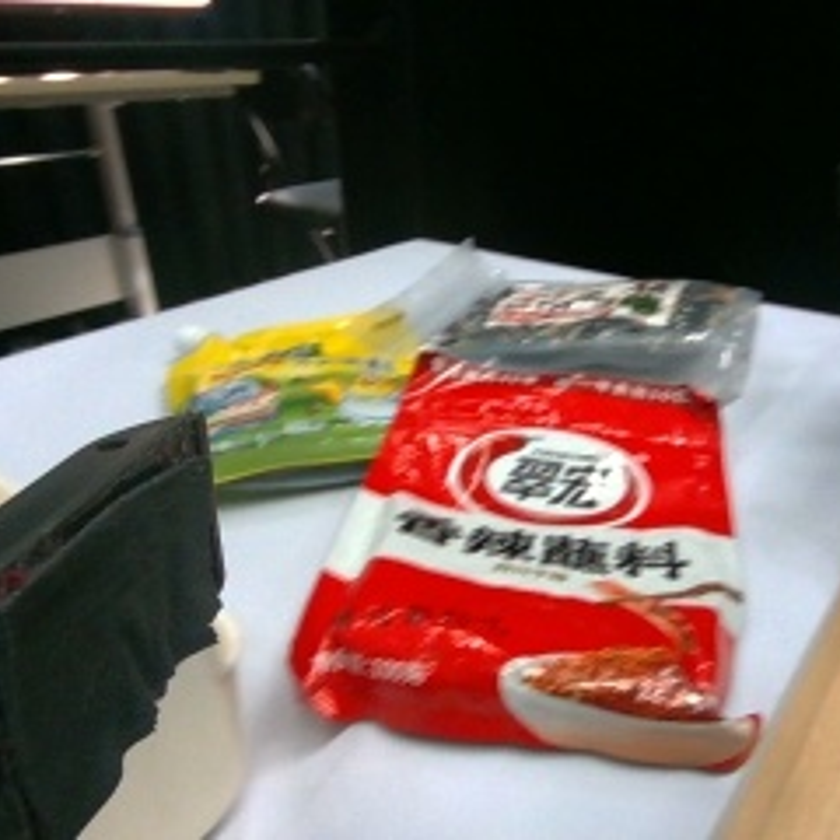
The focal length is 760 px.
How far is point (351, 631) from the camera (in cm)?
23.2
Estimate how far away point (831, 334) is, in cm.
53.0
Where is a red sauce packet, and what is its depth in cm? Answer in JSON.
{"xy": [523, 614], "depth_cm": 24.3}
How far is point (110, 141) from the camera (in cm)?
165.8
